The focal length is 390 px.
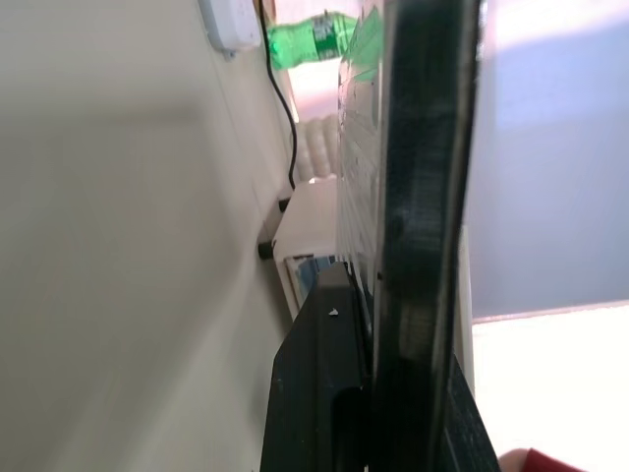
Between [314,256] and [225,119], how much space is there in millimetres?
144

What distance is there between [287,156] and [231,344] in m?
0.359

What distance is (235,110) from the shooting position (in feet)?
1.203

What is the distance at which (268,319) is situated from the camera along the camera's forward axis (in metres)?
0.380

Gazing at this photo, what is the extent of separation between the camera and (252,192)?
1.271ft

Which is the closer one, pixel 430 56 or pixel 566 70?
pixel 430 56

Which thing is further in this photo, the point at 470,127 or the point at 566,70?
the point at 566,70

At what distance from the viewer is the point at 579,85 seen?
31.95 inches

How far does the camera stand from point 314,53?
546mm

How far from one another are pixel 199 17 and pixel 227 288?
21.9cm

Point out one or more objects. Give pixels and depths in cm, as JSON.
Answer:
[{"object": "green bottle", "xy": [310, 38], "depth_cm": 53.7}]

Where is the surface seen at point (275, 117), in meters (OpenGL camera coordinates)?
(-0.054, 0.167, -0.535)

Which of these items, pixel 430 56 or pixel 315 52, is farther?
pixel 315 52

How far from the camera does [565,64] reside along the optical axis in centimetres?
79.7

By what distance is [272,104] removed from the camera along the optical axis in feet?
1.748

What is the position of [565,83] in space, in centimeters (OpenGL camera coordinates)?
(53.3, 32.9, -81.1)

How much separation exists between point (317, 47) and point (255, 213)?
0.971 ft

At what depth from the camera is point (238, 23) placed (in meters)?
0.331
